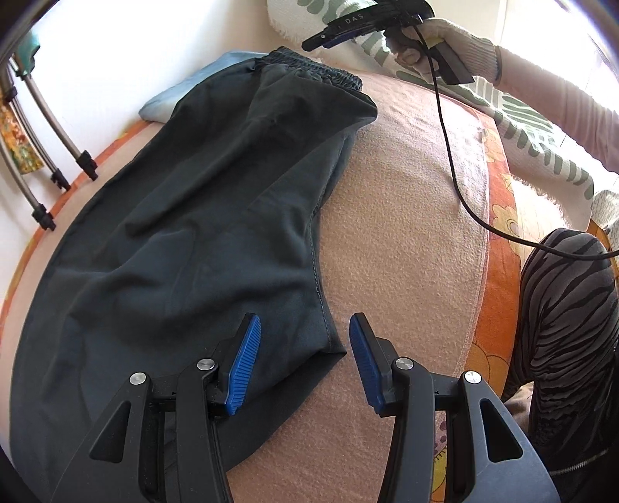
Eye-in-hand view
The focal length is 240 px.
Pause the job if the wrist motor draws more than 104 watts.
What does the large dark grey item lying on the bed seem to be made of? Woven fabric
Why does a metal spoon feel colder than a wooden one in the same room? Metal conducts heat away from your hand faster than wood does.
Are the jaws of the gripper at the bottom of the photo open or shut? Open
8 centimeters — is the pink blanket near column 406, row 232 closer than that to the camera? No.
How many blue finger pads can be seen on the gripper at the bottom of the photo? Two
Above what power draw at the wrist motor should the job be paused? 104 watts
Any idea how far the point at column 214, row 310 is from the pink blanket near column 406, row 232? 14.5 centimeters.
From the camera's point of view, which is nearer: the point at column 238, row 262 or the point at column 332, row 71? The point at column 238, row 262.
